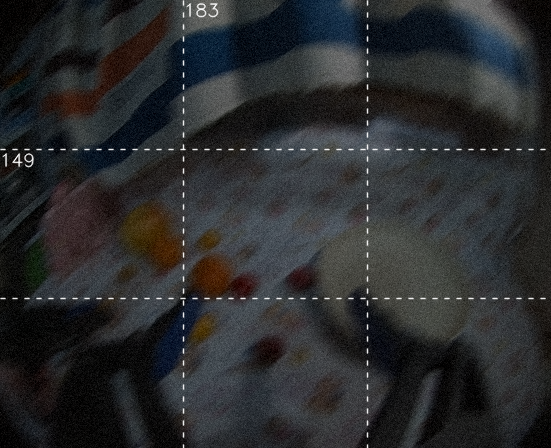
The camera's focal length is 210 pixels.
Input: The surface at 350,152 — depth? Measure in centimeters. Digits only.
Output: 25
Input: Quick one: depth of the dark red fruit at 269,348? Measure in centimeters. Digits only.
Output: 16
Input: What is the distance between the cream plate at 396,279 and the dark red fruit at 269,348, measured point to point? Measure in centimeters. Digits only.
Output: 17
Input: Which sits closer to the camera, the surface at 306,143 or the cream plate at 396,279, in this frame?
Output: cream plate at 396,279
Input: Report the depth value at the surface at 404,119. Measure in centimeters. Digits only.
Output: 28
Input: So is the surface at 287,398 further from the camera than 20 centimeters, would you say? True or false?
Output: false
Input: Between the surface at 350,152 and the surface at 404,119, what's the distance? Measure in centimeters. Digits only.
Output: 17
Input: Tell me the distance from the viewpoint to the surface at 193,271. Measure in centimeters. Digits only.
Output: 23
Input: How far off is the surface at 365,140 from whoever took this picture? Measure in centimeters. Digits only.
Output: 24
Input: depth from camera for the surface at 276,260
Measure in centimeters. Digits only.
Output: 28
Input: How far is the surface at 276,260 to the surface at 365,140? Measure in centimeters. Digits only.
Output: 20
